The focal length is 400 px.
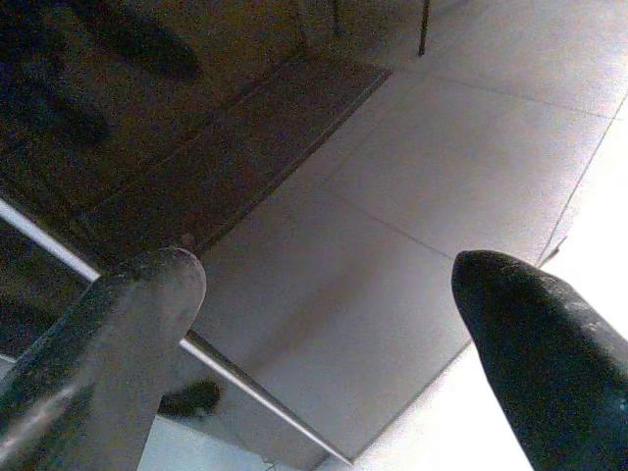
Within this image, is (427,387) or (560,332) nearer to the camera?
(560,332)

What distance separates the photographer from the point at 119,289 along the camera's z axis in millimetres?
68

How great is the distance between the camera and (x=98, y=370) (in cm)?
6.5

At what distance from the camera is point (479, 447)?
26.38 inches

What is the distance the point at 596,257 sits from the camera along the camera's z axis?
0.816 m

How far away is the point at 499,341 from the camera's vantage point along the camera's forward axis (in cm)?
7.9

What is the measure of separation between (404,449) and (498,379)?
73.4 cm

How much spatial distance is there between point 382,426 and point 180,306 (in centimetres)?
72.0

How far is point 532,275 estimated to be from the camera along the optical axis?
3.00 inches

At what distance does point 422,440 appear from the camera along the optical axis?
705 millimetres

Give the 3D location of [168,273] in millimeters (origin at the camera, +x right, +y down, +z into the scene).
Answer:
(-28, 8, 76)

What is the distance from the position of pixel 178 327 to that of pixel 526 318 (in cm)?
7.1

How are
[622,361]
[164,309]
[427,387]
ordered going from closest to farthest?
[622,361] < [164,309] < [427,387]

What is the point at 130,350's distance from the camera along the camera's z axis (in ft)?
0.240

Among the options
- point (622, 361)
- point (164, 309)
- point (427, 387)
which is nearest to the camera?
point (622, 361)

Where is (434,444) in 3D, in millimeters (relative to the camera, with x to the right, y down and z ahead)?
(214, 374, 695)

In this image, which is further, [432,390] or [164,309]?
[432,390]

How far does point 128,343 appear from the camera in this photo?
73 millimetres

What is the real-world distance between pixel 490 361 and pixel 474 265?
0.069 feet

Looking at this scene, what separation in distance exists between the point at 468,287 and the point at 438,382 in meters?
0.744

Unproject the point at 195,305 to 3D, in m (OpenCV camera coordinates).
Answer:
(-0.025, 0.016, 0.086)

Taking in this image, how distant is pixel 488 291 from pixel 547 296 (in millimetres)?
14

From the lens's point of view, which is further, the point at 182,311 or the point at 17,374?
the point at 182,311
